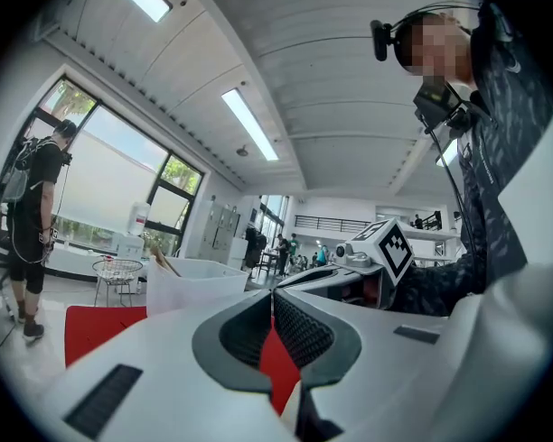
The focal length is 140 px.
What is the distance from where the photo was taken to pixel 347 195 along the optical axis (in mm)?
2997

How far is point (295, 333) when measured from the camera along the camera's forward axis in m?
0.074

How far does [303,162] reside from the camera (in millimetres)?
2660

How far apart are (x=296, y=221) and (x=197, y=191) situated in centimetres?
323.2

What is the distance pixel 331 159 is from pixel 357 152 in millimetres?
500

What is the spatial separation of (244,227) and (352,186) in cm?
339.0

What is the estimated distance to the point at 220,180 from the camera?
3.325m

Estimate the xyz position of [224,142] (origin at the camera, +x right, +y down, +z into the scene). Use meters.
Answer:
(-1.043, -1.600, 2.425)

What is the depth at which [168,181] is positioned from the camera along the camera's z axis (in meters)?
2.404

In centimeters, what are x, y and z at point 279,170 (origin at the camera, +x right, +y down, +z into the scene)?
(7.8, -120.3, 315.4)

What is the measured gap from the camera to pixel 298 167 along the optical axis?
254.3 cm

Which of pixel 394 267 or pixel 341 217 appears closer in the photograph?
pixel 394 267

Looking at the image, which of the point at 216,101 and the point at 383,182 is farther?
the point at 383,182

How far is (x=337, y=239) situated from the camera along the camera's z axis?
163.38 inches

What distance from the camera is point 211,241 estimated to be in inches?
109.00

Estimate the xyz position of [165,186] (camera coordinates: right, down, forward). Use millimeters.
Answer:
(-2331, -734, 2358)

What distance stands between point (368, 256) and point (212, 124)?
2.827 m

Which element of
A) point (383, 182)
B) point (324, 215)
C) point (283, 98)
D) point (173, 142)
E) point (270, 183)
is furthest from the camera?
point (324, 215)

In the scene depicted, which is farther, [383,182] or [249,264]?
[249,264]

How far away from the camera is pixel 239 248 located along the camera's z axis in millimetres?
3585

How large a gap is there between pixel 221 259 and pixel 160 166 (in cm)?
250.5

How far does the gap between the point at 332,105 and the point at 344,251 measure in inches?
80.47

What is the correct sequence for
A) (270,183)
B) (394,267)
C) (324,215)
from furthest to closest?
(324,215) > (270,183) > (394,267)
